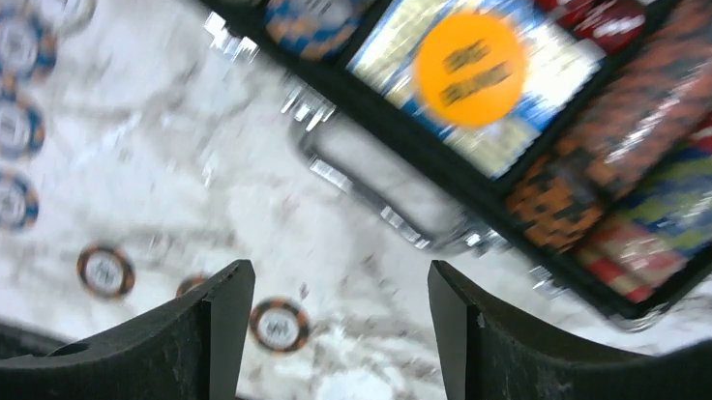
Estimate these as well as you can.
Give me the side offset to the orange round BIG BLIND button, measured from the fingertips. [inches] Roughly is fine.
right by 2
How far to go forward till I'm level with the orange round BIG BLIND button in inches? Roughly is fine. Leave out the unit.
3
